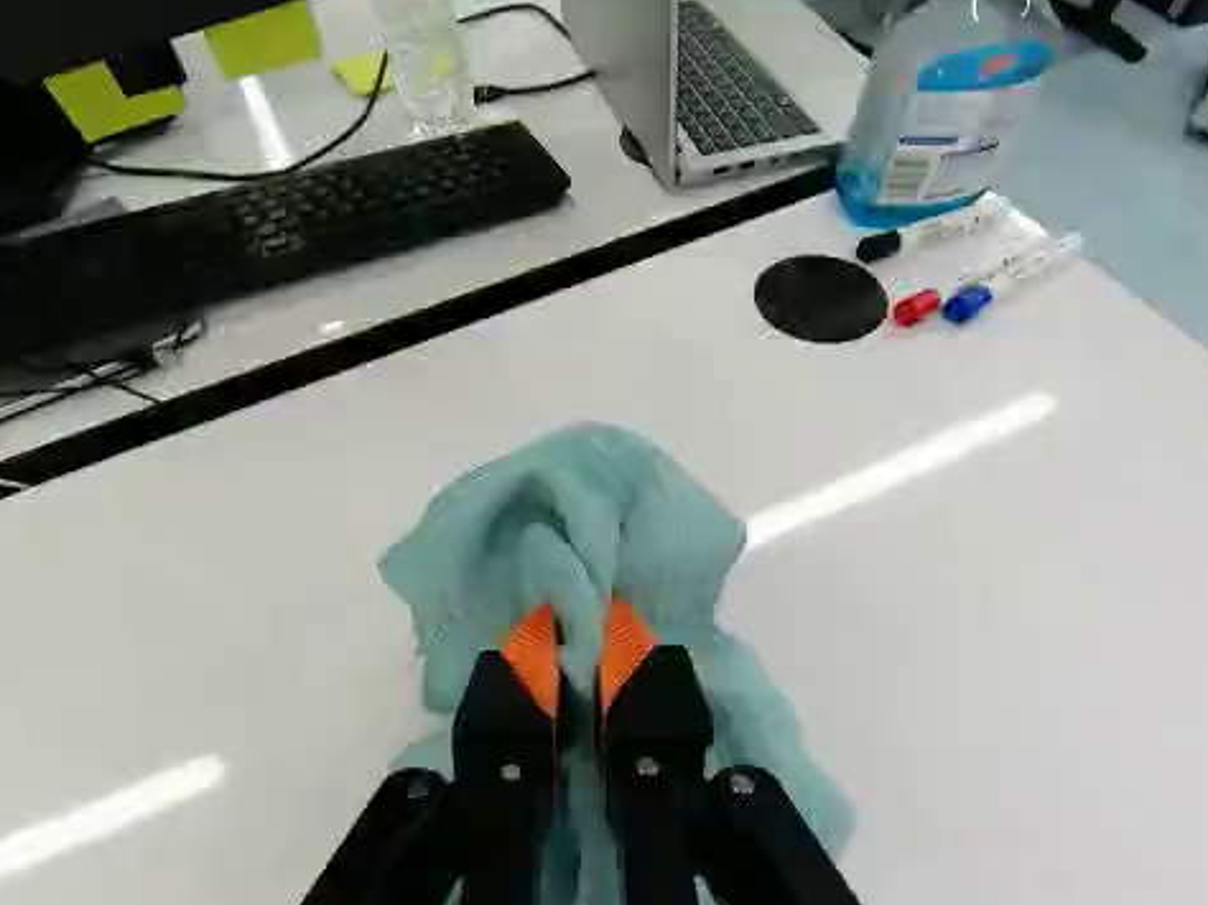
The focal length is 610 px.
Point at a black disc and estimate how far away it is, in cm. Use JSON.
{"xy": [832, 299], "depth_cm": 42.3}
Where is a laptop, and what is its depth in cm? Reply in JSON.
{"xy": [730, 80], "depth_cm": 53.4}
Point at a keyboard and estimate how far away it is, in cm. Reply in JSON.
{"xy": [72, 286], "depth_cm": 42.0}
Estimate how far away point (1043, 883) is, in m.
0.248
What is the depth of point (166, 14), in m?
0.359
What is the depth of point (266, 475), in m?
0.375
